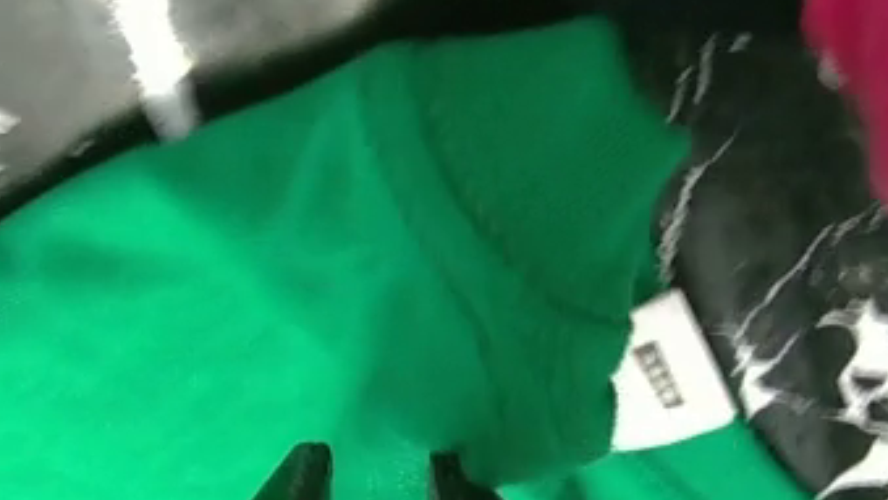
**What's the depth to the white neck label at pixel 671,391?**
0.153 metres

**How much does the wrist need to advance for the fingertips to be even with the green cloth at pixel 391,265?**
0.014 metres

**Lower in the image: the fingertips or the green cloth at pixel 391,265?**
the fingertips

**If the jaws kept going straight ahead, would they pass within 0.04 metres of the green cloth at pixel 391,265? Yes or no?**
yes

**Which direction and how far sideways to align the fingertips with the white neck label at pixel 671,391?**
0.044 metres to the right

